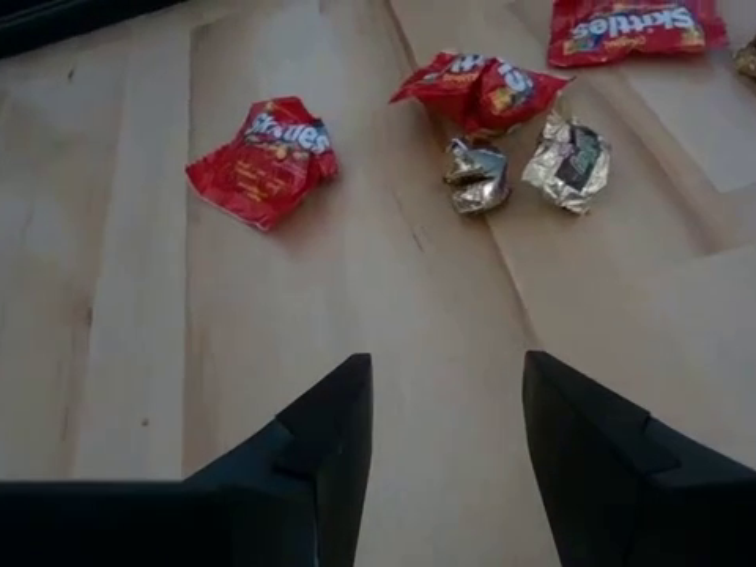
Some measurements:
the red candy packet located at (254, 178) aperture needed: 6 centimetres
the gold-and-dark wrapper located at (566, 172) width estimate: 3 centimetres
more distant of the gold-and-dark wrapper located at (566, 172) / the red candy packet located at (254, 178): The red candy packet
